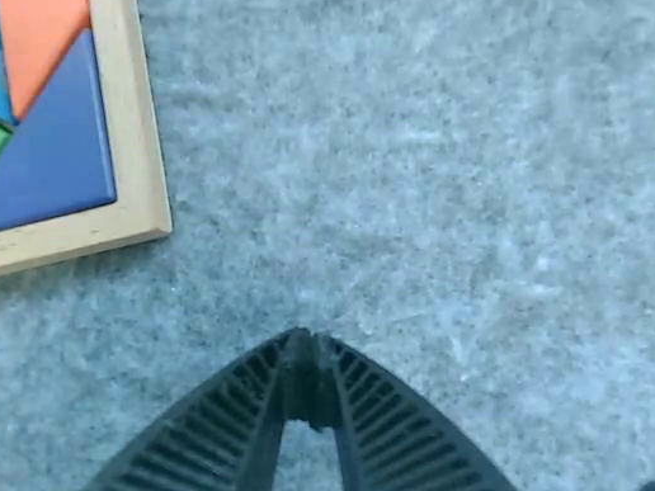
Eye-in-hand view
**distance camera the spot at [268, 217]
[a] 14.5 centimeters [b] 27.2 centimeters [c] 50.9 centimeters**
a

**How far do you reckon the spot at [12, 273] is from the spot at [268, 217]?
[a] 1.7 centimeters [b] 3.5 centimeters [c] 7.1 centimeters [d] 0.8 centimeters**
c

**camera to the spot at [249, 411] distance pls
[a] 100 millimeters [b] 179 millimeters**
a

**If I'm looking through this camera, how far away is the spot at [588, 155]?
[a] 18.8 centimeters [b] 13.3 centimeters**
b

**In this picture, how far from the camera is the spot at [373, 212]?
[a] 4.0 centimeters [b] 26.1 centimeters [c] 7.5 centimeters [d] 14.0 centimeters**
d

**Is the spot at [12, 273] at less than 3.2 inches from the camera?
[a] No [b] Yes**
a

